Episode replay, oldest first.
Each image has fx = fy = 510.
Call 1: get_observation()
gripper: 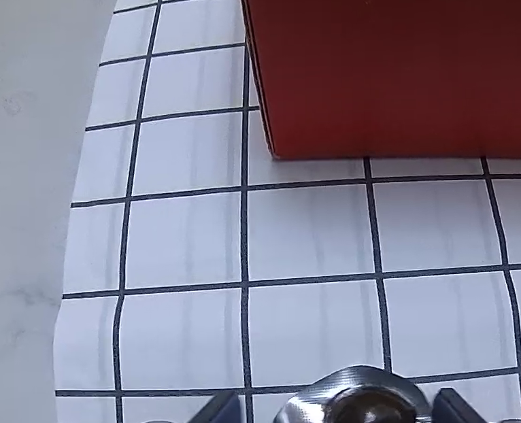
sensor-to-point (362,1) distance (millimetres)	117
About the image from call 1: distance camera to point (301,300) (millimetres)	173
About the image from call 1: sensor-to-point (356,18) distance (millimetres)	123
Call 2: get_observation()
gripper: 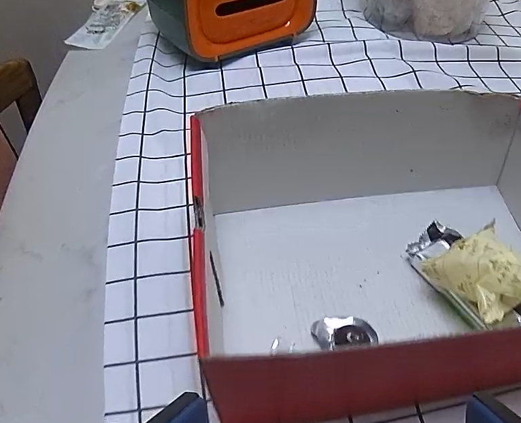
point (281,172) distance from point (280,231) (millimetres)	50
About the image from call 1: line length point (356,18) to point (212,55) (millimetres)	115
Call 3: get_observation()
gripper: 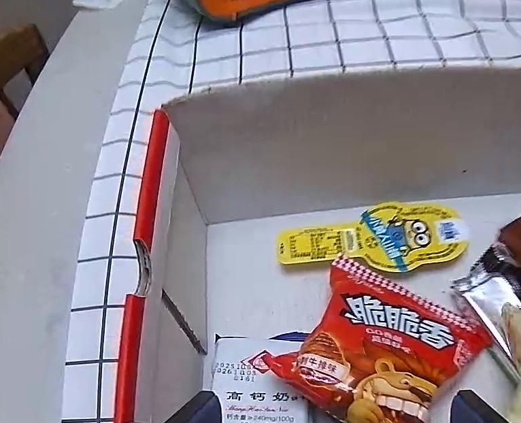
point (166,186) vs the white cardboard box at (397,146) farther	white cardboard box at (397,146)
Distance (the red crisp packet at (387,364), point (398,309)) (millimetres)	45
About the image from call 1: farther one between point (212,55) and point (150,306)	point (212,55)
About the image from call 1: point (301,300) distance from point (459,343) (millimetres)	56
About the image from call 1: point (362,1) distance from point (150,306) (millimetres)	124
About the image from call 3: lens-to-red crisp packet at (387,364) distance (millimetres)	226
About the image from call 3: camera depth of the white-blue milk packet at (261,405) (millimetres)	245
